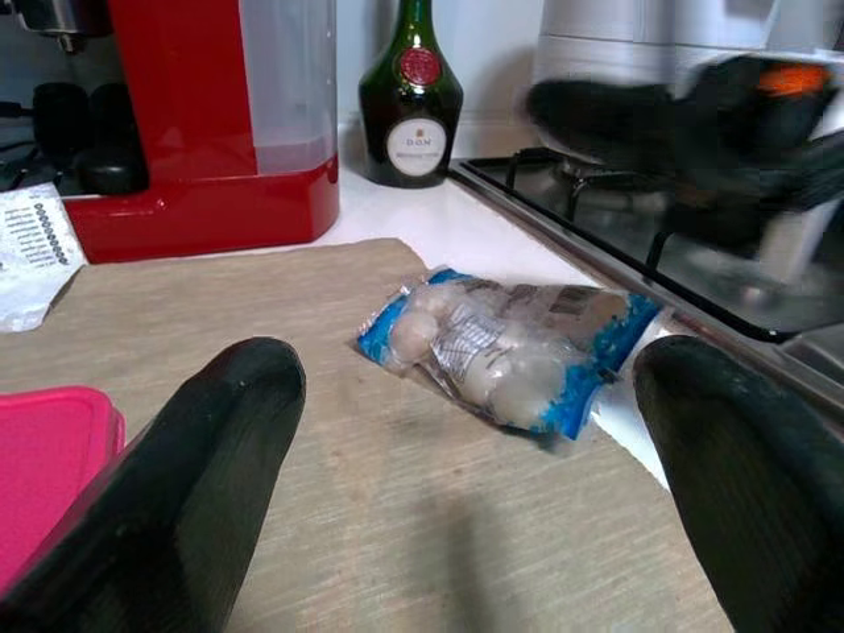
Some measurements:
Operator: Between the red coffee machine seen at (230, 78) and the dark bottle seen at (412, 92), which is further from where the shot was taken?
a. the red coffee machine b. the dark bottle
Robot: b
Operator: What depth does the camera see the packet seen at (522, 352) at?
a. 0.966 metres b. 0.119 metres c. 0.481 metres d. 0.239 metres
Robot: d
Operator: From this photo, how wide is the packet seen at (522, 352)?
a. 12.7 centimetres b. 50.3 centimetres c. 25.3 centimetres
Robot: a
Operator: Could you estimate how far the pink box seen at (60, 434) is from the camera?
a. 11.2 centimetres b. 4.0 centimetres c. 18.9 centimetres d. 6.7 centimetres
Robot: c
